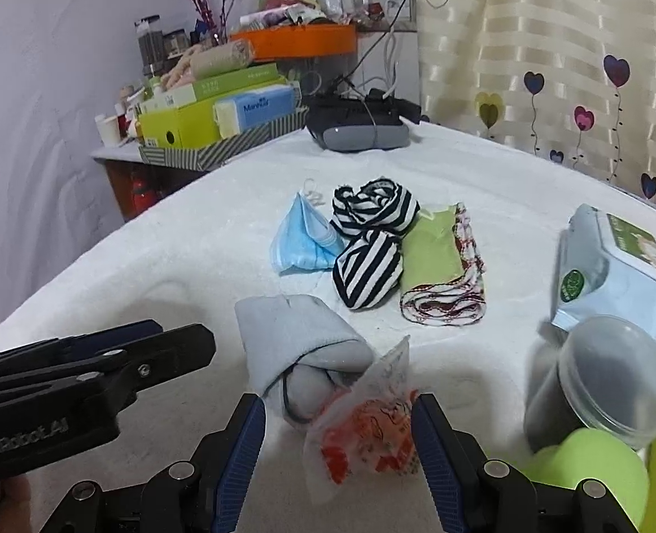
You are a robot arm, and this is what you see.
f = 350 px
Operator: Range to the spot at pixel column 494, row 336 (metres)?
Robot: 0.20 m
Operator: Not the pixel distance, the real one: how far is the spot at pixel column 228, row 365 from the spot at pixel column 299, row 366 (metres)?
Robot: 0.07 m
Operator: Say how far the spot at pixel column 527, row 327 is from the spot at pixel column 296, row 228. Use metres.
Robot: 0.18 m
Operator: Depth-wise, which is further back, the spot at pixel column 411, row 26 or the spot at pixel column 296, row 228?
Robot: The spot at pixel column 411, row 26
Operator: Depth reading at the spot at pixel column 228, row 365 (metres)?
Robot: 0.20 m
